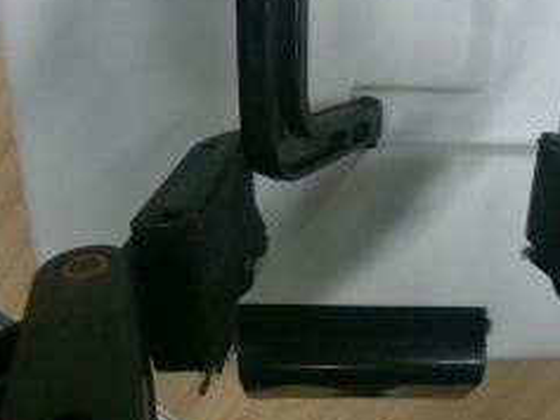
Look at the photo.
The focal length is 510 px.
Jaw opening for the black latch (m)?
0.024 m.

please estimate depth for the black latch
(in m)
0.138 m.

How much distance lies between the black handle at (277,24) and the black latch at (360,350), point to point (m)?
0.097 m.

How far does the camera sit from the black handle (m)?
0.074 m.

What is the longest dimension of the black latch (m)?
0.067 m.

